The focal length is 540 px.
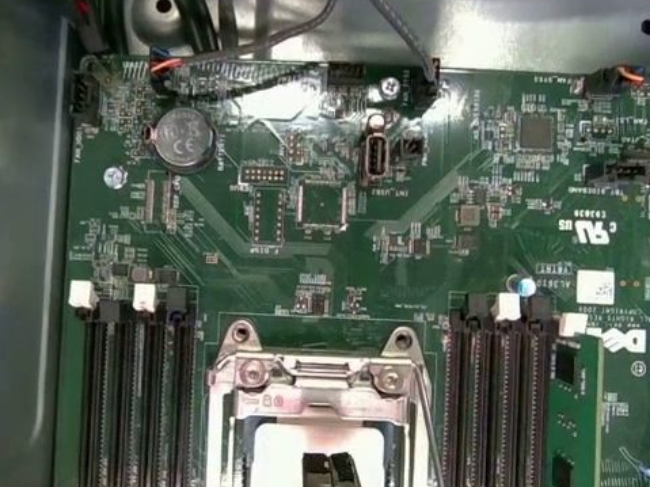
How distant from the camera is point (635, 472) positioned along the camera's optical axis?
0.617 feet

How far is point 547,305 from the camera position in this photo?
0.555 feet

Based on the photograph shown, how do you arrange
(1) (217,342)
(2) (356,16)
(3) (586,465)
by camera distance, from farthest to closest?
(2) (356,16), (1) (217,342), (3) (586,465)

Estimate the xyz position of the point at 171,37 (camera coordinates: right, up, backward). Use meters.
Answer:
(-0.058, 0.078, -0.200)

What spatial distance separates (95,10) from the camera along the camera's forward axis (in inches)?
7.03

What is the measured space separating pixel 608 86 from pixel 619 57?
35 millimetres

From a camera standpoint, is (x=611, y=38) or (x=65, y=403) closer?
(x=65, y=403)

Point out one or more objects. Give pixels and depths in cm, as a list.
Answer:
- green circuit board [266, 257]: 18.4 cm

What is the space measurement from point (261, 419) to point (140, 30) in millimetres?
151

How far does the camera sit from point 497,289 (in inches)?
7.40

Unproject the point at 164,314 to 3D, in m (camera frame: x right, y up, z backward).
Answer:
(-0.053, -0.023, -0.173)

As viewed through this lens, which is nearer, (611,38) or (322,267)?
(322,267)

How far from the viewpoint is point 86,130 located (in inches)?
7.21

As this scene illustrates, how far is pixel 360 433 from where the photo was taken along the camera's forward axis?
0.176m

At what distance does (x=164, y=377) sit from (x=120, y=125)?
89 mm

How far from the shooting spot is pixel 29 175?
0.160 meters

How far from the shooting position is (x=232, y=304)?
18.3cm

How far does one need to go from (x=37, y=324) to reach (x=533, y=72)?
0.622 feet
